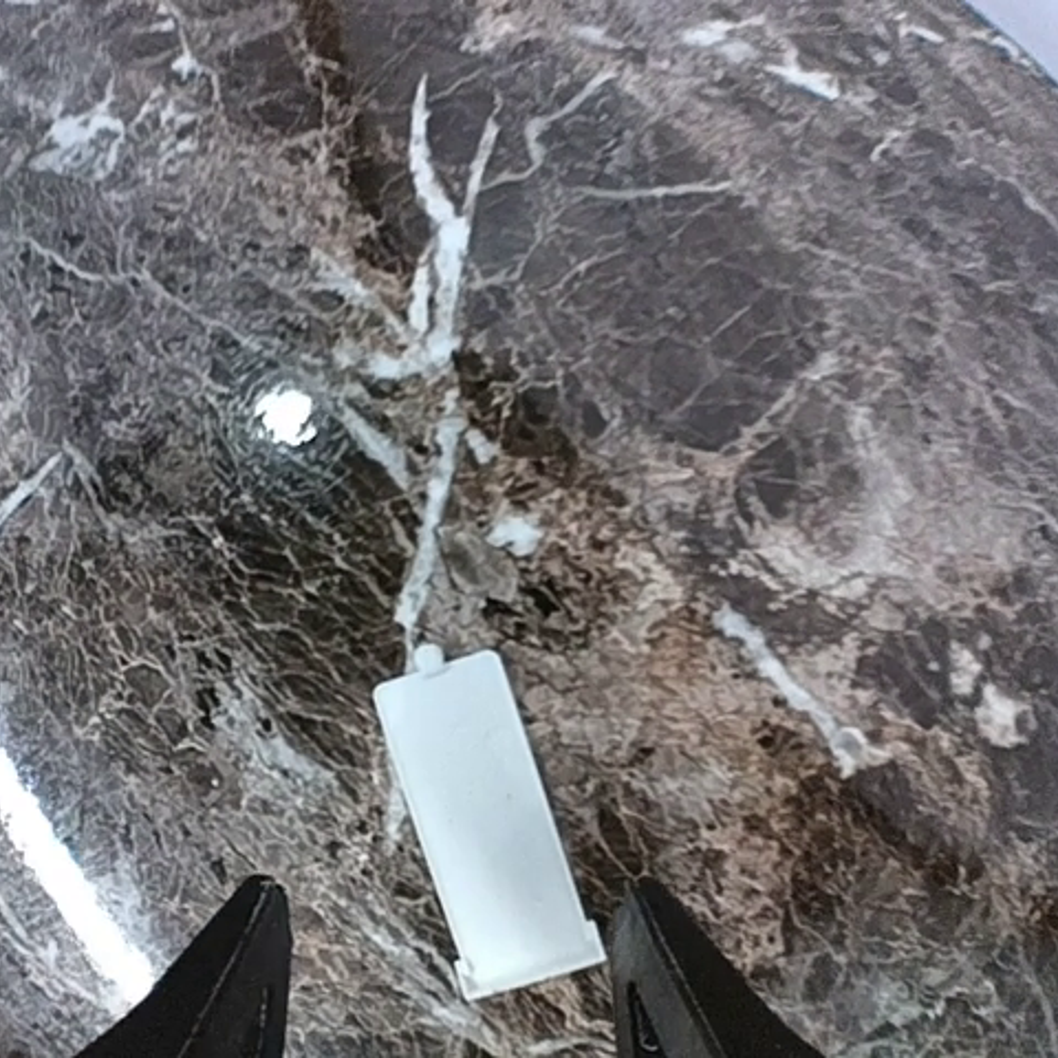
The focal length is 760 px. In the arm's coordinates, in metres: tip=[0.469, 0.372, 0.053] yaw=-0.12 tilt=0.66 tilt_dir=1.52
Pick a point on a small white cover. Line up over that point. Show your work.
Small white cover: pixel (450, 717)
Spot straight below the gripper: (465, 859)
Error right in the picture: about -0.002 m
Error up in the picture: about 0.027 m
Picture right, in the arm's axes = (cos(yaw), sin(yaw)) = (cos(-0.12), sin(-0.12)) = (0.993, -0.120)
Picture up, in the arm's axes = (-sin(yaw), cos(yaw)) = (0.120, 0.993)
Move = error right * picture right + error up * picture up = -0.002 * (0.993, -0.120) + 0.027 * (0.120, 0.993) = (0.001, 0.027) m
Goal = tip + move = (0.469, 0.372) + (0.001, 0.027) = (0.470, 0.399) m
Distance to move = sqrt(0.001^2 + 0.027^2) = 0.027 m
Lined up already (within 0.02 m)? 0.027 >= 0.02, so no
